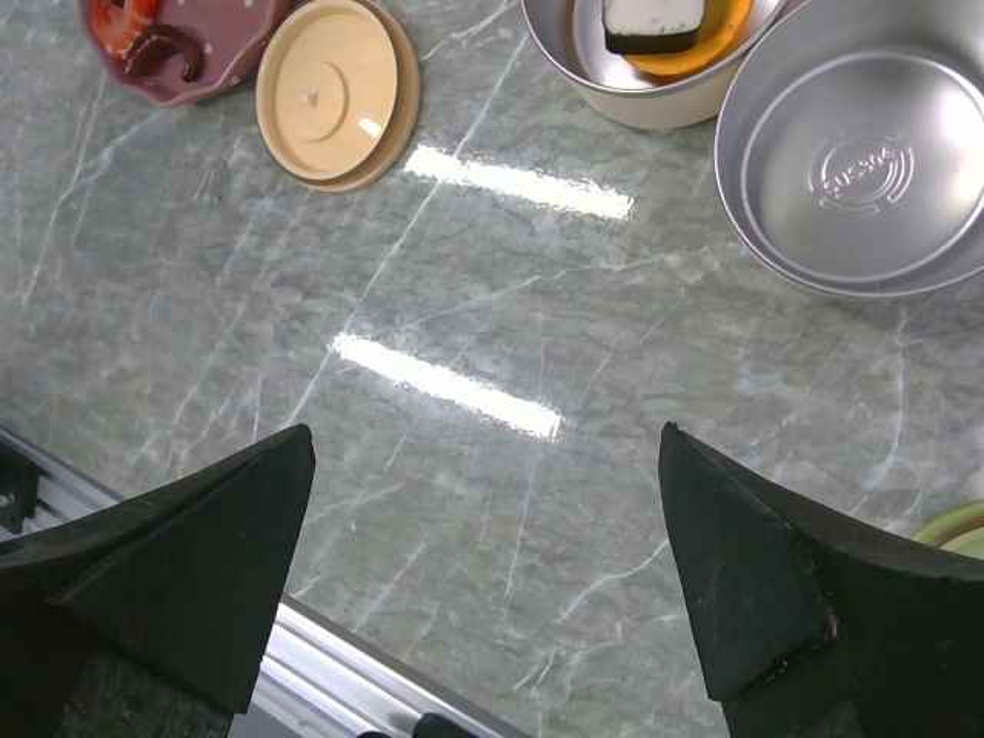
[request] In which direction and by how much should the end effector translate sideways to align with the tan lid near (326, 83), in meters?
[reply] 0.10 m to the left
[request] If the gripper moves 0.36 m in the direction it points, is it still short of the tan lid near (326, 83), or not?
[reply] no
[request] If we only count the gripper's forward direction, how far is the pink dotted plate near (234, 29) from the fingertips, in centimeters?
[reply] 33 cm
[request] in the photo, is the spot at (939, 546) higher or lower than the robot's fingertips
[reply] lower
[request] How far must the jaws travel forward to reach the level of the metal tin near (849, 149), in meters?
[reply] 0.16 m
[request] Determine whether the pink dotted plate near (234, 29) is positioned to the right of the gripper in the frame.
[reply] no
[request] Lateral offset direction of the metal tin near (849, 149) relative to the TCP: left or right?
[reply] right
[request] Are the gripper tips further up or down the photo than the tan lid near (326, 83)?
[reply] down
